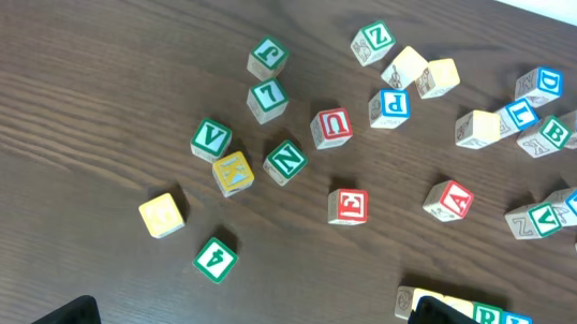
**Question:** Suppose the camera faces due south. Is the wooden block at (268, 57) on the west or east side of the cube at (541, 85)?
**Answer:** East

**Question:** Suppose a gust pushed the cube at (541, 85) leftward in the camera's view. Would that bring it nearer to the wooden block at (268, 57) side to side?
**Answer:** Yes

